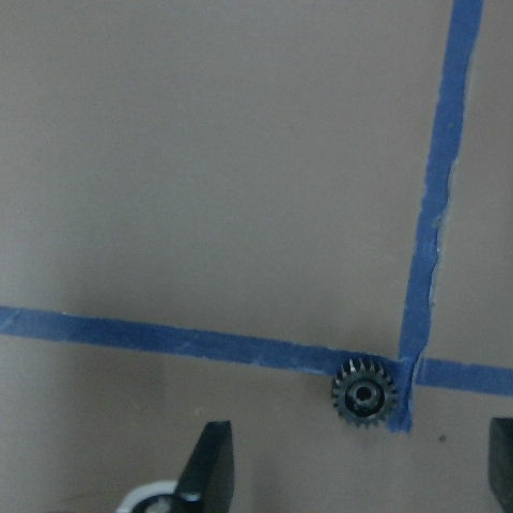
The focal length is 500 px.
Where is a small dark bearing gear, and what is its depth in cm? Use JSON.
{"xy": [363, 389], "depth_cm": 16.9}
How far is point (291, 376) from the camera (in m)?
0.174
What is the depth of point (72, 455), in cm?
17.7
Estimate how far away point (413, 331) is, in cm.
17.2
